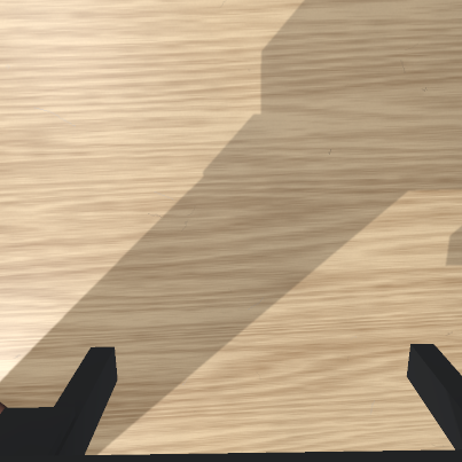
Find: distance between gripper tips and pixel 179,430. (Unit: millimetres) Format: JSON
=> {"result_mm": 80}
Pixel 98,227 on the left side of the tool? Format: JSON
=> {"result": true}
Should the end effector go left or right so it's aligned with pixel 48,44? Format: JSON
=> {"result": "left"}
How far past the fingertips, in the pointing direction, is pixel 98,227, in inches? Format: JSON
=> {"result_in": 1.5}
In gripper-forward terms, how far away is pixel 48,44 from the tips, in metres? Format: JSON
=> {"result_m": 0.038}
